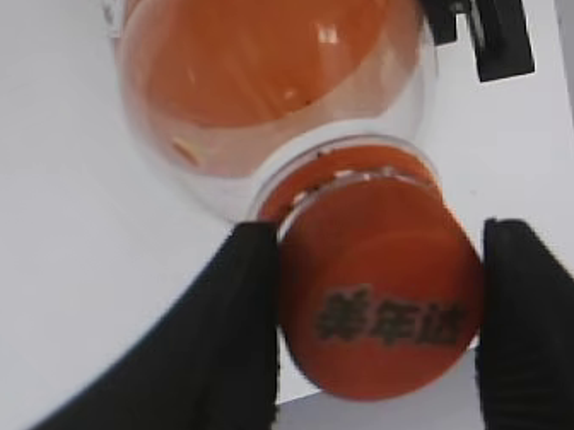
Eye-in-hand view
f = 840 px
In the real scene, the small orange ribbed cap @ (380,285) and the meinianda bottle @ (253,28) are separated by 52 mm, point to point.
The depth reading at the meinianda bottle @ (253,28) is 138 mm.
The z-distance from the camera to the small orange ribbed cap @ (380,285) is 111 mm.
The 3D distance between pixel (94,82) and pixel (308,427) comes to 358 mm.
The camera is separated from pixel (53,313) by 426 mm.
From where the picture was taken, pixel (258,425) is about 104 mm away.
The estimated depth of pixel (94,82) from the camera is 351 mm.
